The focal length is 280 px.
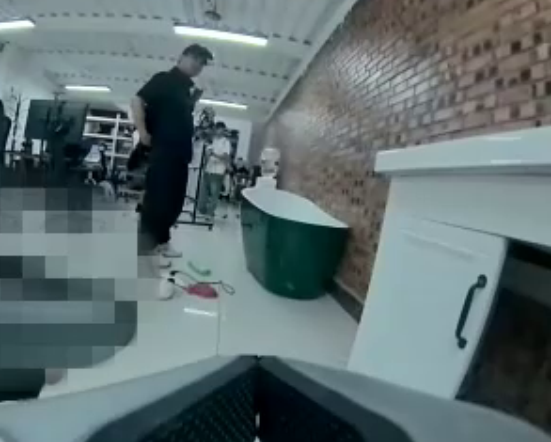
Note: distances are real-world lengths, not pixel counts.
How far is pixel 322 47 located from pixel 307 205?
6.540ft

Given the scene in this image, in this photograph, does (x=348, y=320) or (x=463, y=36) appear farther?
(x=348, y=320)

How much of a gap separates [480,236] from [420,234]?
6.05 inches

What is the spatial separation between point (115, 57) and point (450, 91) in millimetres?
5033

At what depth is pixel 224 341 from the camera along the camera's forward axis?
1207 millimetres

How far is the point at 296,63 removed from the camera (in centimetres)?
417.7

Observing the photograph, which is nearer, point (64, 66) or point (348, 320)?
point (348, 320)

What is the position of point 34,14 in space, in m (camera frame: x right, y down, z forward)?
(-3.485, -3.019, 2.771)

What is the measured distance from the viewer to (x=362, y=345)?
0.704 metres

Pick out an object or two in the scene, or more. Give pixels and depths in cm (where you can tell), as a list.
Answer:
- green tub (296, 241): 176.9 cm
- standing person (168, 155)

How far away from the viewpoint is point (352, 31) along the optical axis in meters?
2.177

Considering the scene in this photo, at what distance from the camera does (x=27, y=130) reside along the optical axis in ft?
10.528

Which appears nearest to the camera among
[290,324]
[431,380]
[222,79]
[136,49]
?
[431,380]

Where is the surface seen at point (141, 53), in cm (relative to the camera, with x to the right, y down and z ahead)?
(-218.0, -276.1, 398.8)

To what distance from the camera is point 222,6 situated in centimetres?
298.9

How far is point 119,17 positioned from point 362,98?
3.639 meters

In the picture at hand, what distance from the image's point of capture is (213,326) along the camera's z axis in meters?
1.311

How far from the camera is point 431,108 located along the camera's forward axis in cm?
119.5
